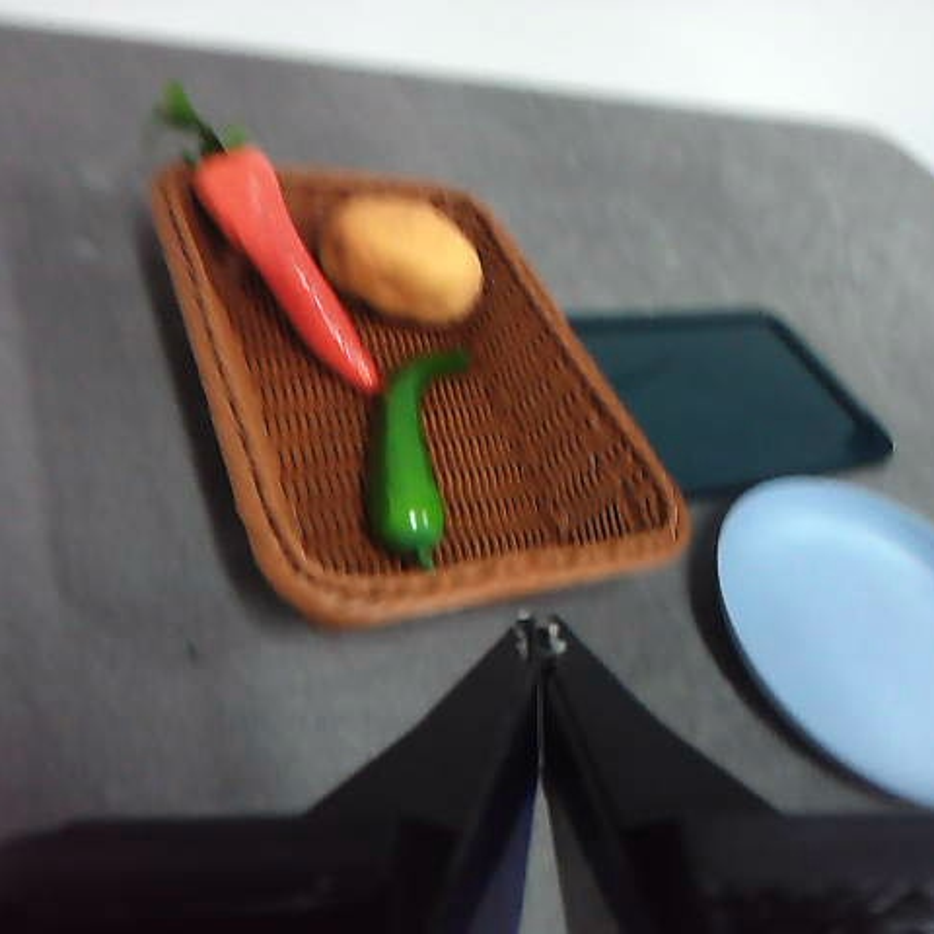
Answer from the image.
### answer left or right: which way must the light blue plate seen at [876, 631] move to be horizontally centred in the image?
left

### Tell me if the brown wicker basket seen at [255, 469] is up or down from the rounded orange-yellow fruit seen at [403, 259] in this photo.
down

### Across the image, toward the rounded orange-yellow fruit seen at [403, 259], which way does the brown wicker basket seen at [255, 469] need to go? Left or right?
right

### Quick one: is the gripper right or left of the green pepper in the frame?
right

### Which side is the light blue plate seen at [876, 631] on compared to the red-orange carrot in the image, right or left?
right

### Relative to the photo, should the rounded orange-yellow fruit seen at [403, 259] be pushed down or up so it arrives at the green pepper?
down

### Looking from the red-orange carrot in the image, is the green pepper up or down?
down

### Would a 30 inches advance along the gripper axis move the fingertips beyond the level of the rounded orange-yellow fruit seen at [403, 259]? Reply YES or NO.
YES

